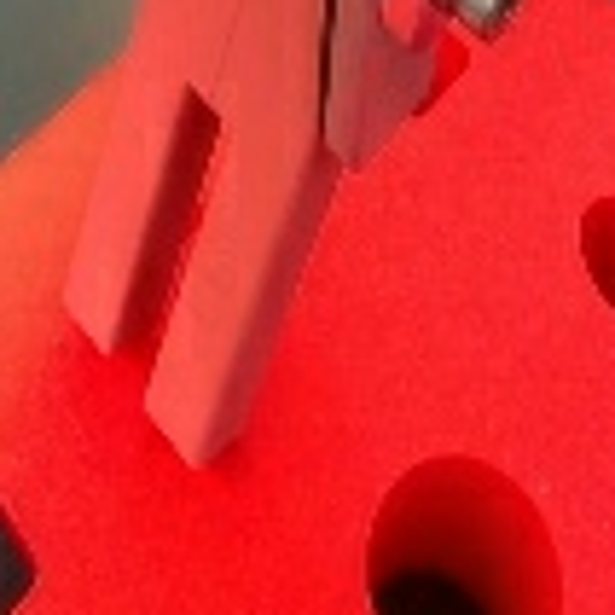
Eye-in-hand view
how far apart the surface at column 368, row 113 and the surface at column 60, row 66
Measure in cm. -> about 18.8 cm
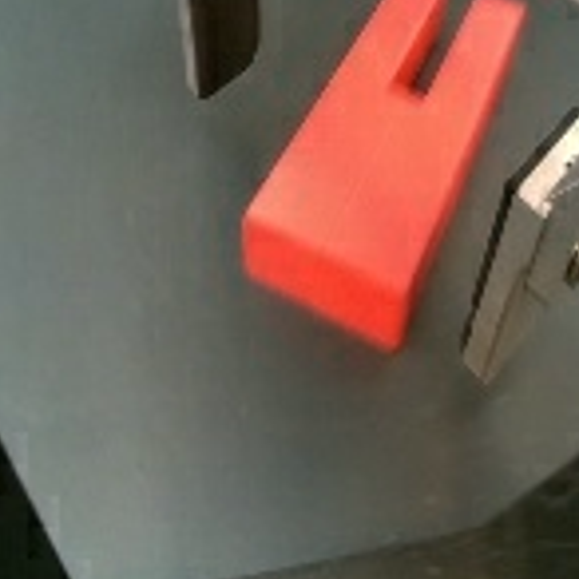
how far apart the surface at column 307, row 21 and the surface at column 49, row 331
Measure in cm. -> about 11.8 cm
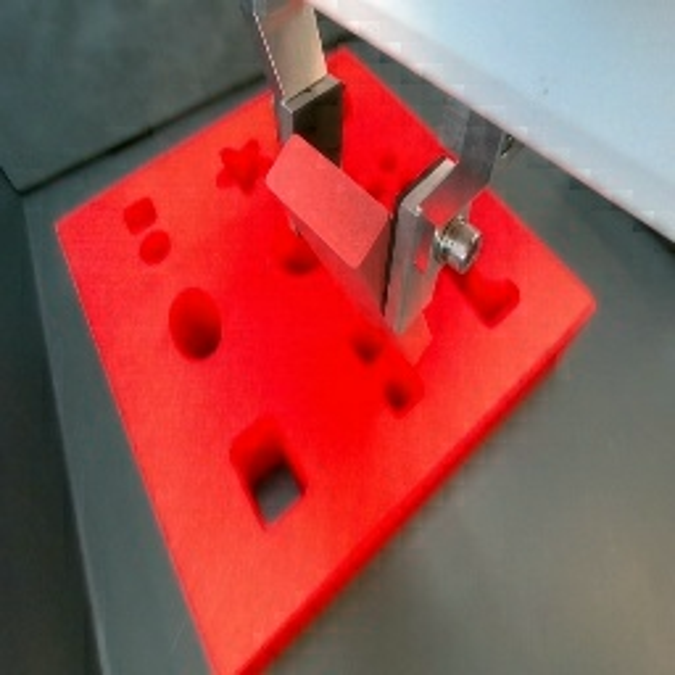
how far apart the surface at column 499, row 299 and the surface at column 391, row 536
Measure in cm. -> about 11.6 cm
